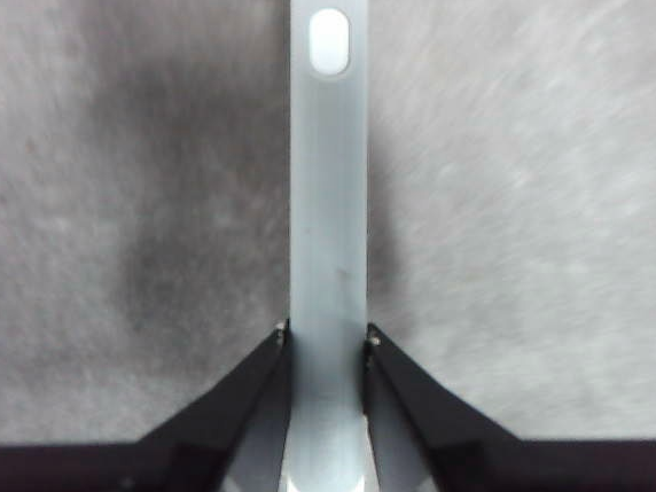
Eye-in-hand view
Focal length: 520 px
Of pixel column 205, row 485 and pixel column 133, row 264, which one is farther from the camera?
Pixel column 133, row 264
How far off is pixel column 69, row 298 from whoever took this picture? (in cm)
16.2 centimeters
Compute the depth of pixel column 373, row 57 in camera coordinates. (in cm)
20.1 centimeters
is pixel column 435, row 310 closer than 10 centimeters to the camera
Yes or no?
No
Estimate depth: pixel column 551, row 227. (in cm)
20.5 centimeters
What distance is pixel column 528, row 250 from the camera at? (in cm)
20.1 centimeters
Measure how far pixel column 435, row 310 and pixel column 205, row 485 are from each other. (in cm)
13.0 centimeters
